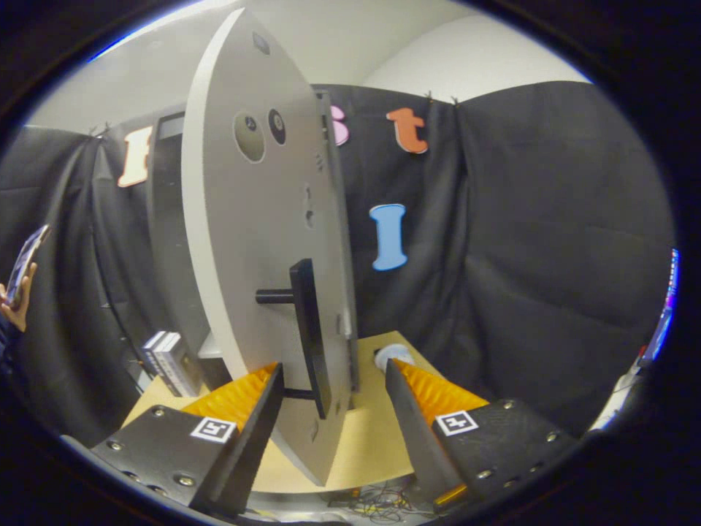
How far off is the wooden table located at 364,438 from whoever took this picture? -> approximately 470 mm
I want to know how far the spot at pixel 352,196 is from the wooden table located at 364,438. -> approximately 1009 mm
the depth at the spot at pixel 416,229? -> approximately 1129 mm
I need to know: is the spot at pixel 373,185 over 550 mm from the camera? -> yes
